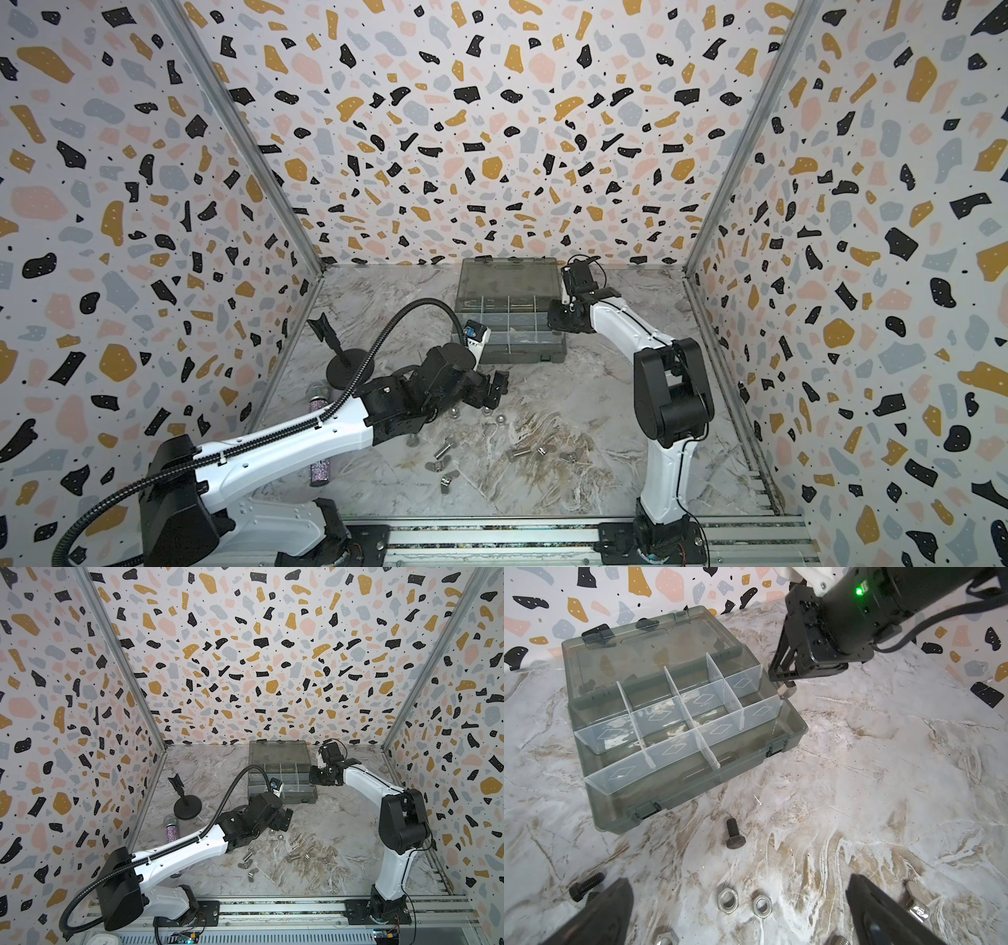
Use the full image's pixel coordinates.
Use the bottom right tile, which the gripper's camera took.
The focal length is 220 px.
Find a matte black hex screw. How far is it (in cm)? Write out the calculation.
Location: (732, 832)
Endpoints: (726, 822), (738, 847)
Size in pixels = √((738 − 726)² + (847 − 822)²) = 28 px
Physical size ≈ 3.4 cm
Depth = focal length × physical size ÷ size in pixels = 220 × 3.4 ÷ 28 = 26.7 cm
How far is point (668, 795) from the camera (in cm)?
27.2
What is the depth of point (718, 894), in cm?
26.4
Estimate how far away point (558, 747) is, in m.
0.339
